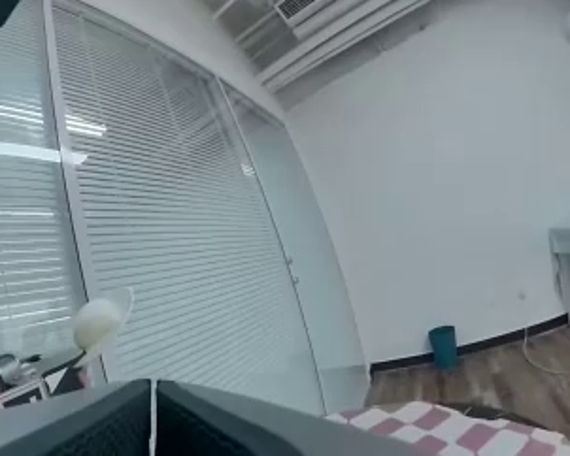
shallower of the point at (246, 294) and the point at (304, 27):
the point at (246, 294)
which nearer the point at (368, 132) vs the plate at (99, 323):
the plate at (99, 323)
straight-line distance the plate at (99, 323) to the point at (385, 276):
96 inches
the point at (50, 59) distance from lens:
22 inches
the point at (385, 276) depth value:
98 inches
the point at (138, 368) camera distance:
21 inches
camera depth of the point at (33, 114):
19 inches
